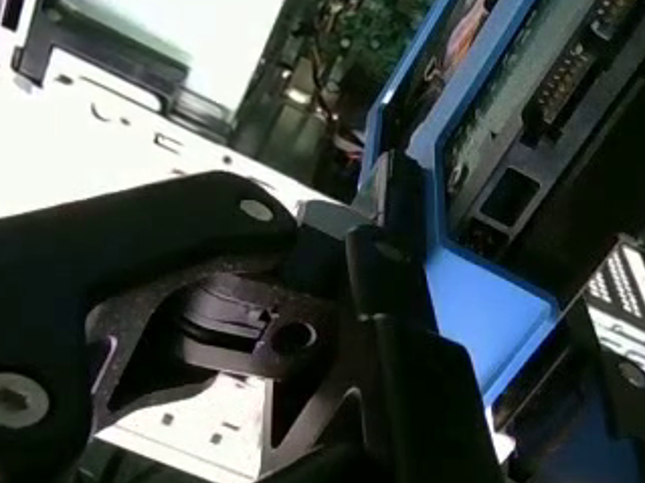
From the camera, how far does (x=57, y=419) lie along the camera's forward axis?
70 millimetres

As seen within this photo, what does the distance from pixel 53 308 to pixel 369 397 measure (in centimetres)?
3.4

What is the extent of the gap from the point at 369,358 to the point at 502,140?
0.181 ft

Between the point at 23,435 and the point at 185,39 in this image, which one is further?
the point at 185,39

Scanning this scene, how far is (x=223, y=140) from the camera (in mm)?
322

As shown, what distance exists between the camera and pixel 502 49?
0.146 metres

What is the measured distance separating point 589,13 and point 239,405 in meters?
0.496

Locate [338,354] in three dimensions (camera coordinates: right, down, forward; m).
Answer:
(0.002, 0.015, 0.103)

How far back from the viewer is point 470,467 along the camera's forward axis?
79mm

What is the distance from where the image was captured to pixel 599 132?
0.122m

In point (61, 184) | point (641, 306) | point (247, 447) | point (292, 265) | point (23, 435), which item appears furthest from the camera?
point (247, 447)

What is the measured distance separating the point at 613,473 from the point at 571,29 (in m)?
0.067

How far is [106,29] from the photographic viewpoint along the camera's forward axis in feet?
1.029

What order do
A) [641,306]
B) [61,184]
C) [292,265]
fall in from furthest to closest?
[61,184]
[641,306]
[292,265]

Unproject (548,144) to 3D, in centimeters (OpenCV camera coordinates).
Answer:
(3.6, -1.5, 12.6)

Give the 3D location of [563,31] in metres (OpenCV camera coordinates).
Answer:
(0.038, -0.033, 0.125)

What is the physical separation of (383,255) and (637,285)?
357 mm

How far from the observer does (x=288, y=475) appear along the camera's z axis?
0.080m

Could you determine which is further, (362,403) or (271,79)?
(271,79)

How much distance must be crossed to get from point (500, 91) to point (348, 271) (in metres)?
0.051

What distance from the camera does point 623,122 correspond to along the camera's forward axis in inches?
4.70

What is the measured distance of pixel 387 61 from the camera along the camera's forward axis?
44.7 centimetres

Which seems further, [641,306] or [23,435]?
[641,306]
